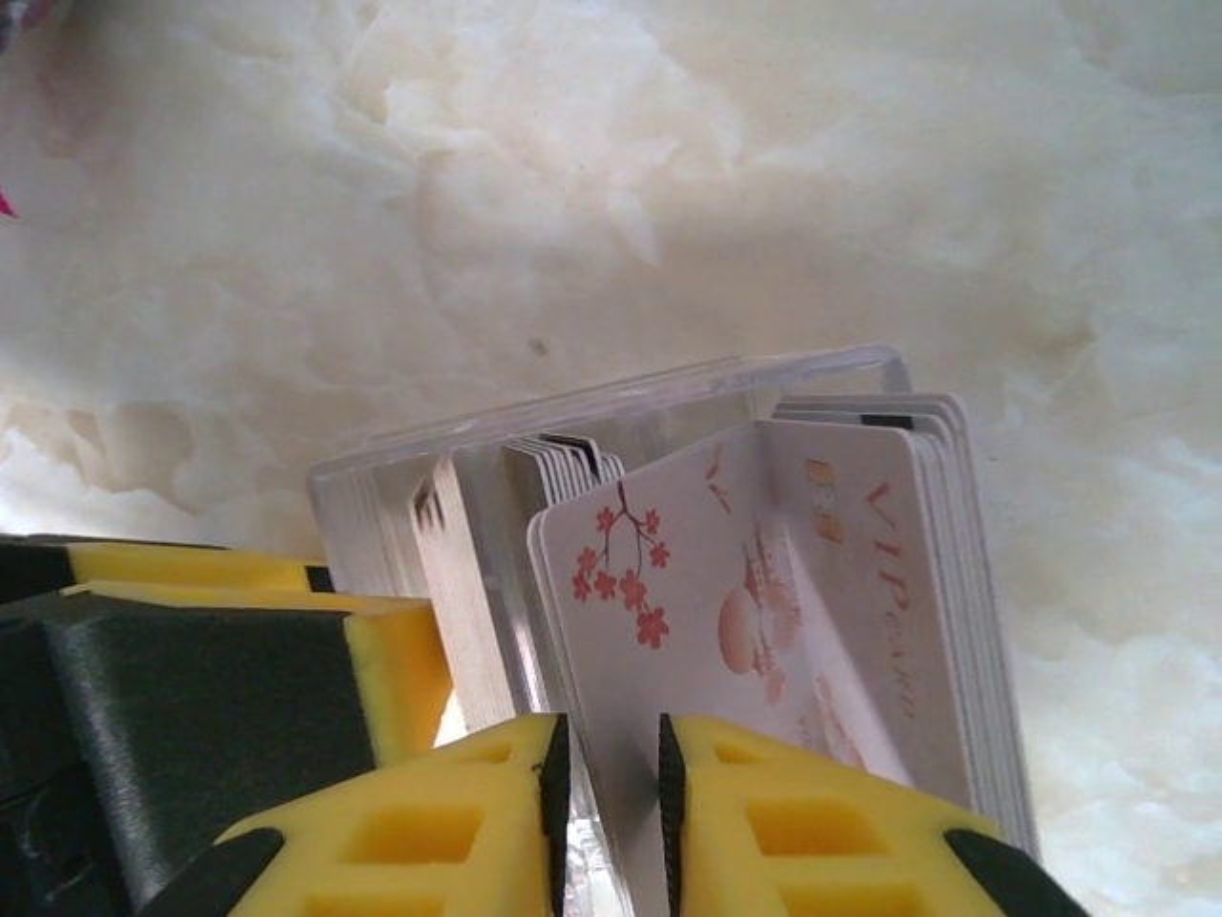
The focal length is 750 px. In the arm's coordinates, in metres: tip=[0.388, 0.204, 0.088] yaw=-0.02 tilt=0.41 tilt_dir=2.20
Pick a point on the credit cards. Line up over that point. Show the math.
Credit cards: at (955, 497)
Going straight down, the gripper lands at: (620, 743)
Gap right in the image ≈ 0.038 m
Gap up in the image ≈ 0.033 m
Image right, in the arm's axes = (cos(yaw), sin(yaw)) = (cos(-0.02), sin(-0.02)) = (1.000, -0.020)
Image up, in the arm's axes = (-sin(yaw), cos(yaw)) = (0.020, 1.000)
Move = gap right × image right + gap up × image up = 0.038 × (1.000, -0.020) + 0.033 × (0.020, 1.000) = (0.039, 0.032) m
Goal = tip + move = (0.388, 0.204) + (0.039, 0.032) = (0.427, 0.236) m
Distance to move = √(0.039² + 0.032²) = 0.050 m
Lined up before moving (within 0.02 m)? 0.050 ≥ 0.02, so no
